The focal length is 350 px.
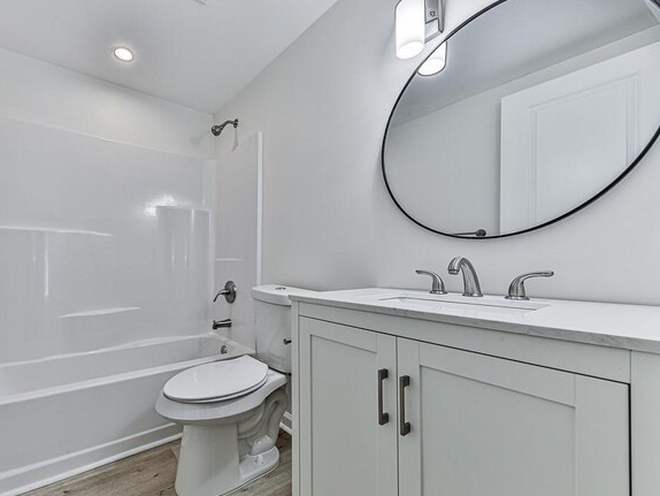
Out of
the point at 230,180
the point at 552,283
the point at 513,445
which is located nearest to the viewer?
the point at 513,445

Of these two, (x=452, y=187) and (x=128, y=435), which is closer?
(x=452, y=187)

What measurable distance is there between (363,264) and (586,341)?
3.40ft

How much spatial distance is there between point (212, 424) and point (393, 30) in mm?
1786

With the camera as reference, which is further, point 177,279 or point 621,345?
point 177,279

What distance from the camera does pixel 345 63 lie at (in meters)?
1.69

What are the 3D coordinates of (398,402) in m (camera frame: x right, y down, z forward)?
(0.16, 0.36, 0.83)

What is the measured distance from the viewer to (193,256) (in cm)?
281

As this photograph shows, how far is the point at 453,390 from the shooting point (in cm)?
75

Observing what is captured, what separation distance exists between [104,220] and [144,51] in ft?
3.75

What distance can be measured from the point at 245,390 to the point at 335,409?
0.65m

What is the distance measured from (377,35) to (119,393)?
7.09ft

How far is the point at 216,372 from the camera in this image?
1.70 metres

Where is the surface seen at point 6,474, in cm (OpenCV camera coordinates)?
(-141, 99, 153)

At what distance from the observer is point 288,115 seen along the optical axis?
208cm

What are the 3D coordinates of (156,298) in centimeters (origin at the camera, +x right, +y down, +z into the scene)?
(-130, 38, 263)

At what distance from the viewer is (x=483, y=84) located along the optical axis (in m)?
1.18

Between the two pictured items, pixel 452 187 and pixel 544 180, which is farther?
pixel 452 187

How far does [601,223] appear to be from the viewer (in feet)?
3.06

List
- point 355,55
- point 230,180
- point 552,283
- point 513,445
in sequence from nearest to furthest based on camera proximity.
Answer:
point 513,445 < point 552,283 < point 355,55 < point 230,180

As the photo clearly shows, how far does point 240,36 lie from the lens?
1998 mm

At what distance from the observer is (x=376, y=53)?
5.01 feet

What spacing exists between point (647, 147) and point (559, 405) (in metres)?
0.68
